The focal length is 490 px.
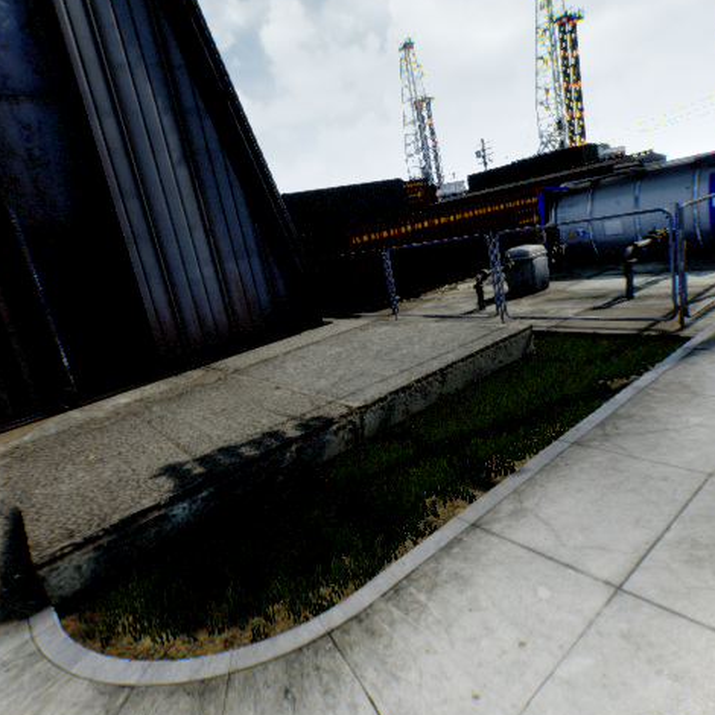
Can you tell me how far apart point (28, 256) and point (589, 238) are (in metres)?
16.8

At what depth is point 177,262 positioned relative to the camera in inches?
442

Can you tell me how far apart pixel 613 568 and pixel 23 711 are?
4.49 metres

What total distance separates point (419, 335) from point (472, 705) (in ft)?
25.1

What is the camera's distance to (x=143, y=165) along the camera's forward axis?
10.6m

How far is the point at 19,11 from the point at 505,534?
12.1 metres

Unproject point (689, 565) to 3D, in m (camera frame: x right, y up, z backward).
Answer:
(2.46, -1.53, -3.68)

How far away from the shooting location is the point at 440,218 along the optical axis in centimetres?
1850

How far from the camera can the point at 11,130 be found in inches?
357

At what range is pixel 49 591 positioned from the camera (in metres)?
4.64

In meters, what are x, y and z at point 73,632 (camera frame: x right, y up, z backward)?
(-2.63, -2.53, -4.53)

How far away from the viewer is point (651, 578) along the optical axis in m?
3.63

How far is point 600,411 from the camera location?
6349 mm

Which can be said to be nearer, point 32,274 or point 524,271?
point 32,274

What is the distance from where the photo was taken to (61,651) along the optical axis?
160 inches

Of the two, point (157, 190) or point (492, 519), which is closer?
point (492, 519)

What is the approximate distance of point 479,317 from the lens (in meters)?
12.2

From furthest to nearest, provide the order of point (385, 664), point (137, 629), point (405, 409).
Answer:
point (405, 409) > point (137, 629) > point (385, 664)

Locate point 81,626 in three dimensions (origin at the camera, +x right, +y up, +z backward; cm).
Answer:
(-259, -251, -459)

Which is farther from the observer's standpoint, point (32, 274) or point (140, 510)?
point (32, 274)

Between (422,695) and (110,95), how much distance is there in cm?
1179

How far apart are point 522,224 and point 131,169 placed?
663 inches

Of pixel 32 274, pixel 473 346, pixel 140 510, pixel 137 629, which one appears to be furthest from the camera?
pixel 32 274
